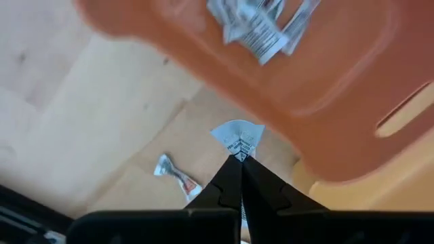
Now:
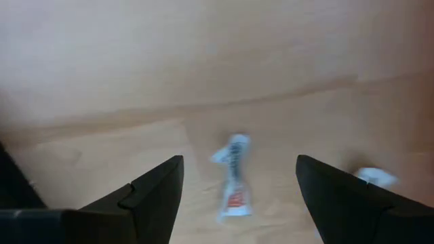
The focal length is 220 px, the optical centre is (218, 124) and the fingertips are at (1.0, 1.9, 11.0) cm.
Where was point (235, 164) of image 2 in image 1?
[170, 169]
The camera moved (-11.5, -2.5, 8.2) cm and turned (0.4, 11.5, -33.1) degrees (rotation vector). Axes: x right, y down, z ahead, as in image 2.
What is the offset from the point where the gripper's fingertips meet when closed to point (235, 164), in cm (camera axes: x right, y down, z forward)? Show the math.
Match in image 1: (170, 169)
Lens distortion: small
Corrected for the turn = (170, 169) rotated by (-0.4, -11.5, 33.1) degrees = (104, 125)
Disparity in x = 104 - 235 = -131 px
Pixels from centre = 104 - 218 = -114 px
Depth = (focal length * move right - pixels from centre * move ahead) / disparity = (220 * (-11.5) - (-114) * 8.2) / (-131) = (-2530 - (-934.8)) / (-131) = -1595.2 / (-131) = 12.2 cm
Right of the camera = (x - centre x) * depth / focal length = (235 - 218) * 12.2 / 220 = 0.9 cm
Down from the camera = (y - centre y) * depth / focal length = (164 - 124) * 12.2 / 220 = 2.2 cm
Offset = (right, down, depth) - fingertips = (0.9, 2.2, 12.2) - (1.0, 1.9, 11.0) = (-0.1, 0.3, 1.2) cm
If I closed now, would that point be between the fingertips? maybe
